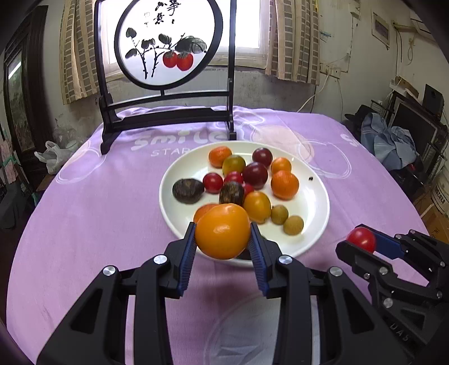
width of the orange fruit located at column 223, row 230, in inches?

1.4 inches

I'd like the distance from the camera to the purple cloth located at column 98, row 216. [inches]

9.0 inches

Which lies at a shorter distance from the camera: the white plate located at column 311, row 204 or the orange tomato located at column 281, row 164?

the white plate

